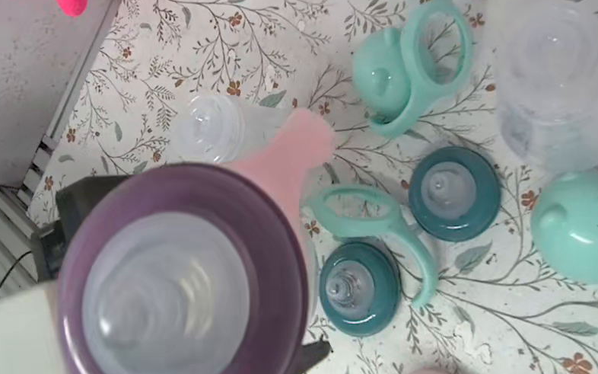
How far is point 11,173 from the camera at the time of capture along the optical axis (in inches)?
28.83

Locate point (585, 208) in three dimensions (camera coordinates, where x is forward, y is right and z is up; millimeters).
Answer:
(320, 173, -10)

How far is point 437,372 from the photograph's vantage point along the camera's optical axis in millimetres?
389

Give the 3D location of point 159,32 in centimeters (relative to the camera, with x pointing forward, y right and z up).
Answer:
(59.4, -16.9, 17.5)

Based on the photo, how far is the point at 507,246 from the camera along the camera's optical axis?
1.267 feet

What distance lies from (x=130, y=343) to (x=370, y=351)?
0.334 meters

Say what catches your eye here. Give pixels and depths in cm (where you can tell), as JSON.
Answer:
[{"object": "mint dome cap", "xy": [586, 227], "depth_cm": 31.9}, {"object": "purple nipple collar", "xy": [180, 306], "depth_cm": 11.5}, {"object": "pink handle ring", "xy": [294, 148]}]

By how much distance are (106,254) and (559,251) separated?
0.979 ft

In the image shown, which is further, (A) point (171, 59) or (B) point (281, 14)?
(A) point (171, 59)

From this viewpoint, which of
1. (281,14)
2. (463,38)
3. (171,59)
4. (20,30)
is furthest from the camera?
(20,30)

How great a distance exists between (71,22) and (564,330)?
681mm

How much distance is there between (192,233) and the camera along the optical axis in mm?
121

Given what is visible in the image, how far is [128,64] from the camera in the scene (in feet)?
2.006

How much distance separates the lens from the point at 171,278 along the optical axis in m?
0.117

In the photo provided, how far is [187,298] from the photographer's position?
11.6 centimetres

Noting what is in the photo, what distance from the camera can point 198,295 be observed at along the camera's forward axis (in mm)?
116

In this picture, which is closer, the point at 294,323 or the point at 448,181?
the point at 294,323

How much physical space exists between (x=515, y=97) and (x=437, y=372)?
0.205m
